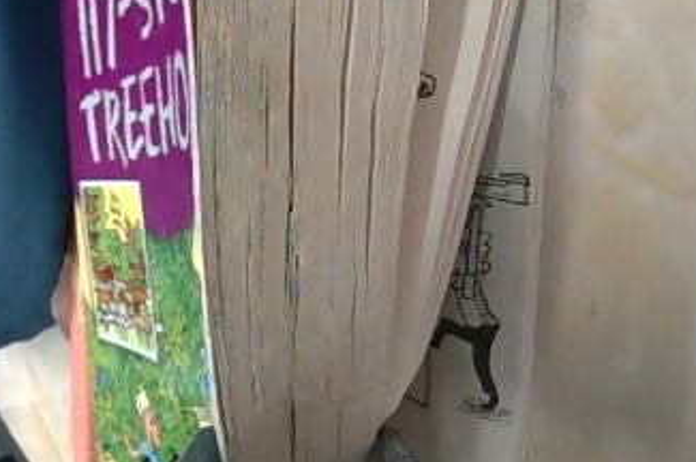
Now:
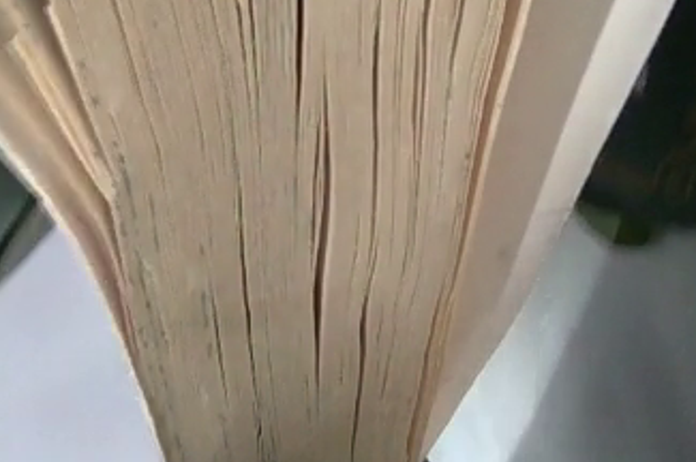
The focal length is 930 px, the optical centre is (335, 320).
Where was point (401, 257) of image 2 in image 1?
moved
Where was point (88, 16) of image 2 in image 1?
out of view
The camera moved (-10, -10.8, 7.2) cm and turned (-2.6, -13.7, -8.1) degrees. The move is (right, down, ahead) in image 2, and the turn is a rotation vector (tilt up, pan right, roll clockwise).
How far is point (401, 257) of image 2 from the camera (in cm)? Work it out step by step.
Match in image 1: it moved, so can't triangulate
Estimated depth ≈ 9.0 cm
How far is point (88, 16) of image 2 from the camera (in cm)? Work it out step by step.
Match in image 1: out of view, so can't triangulate
Estimated depth ≈ 7.6 cm
